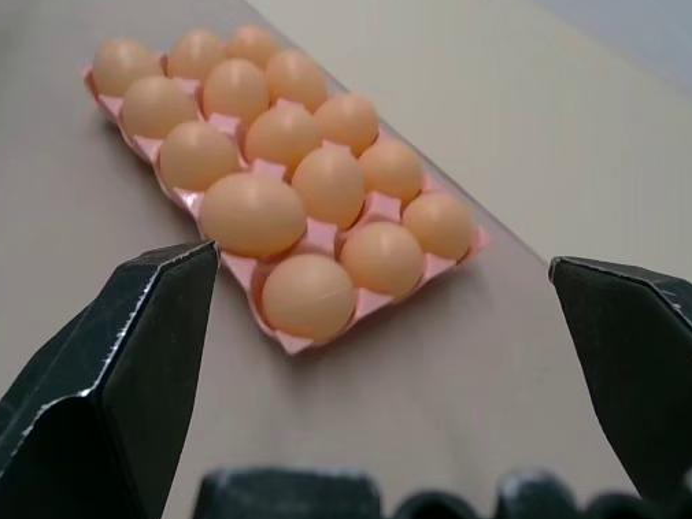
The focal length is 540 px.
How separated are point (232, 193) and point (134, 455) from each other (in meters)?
0.194

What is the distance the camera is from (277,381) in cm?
24.1

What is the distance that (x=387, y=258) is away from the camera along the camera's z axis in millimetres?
253

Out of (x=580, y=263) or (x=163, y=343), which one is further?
(x=580, y=263)

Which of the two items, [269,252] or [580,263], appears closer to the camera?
[580,263]

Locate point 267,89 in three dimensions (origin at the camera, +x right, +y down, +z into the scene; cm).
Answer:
(-4.9, -10.7, 33.5)

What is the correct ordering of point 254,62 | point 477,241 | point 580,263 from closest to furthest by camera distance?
point 580,263, point 477,241, point 254,62

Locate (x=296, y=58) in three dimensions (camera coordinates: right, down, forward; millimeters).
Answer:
(-32, -132, 349)

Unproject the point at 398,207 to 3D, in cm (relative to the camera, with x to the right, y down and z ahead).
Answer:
(2.8, -2.8, 29.3)

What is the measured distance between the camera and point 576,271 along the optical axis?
0.311 feet

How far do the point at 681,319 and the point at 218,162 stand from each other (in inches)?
9.31

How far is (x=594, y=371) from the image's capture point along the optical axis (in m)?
0.089

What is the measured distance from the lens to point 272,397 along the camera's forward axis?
0.770 feet

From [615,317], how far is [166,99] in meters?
0.278

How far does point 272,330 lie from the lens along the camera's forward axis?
0.769 ft

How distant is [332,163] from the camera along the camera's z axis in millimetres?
281

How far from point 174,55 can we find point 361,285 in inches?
7.95

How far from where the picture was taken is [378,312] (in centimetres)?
28.2

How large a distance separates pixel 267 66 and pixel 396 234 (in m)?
0.163

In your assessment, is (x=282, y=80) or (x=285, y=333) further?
(x=282, y=80)

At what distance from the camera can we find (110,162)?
0.315 m

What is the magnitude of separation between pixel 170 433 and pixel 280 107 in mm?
258

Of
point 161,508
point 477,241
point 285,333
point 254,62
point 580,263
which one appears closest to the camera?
point 161,508
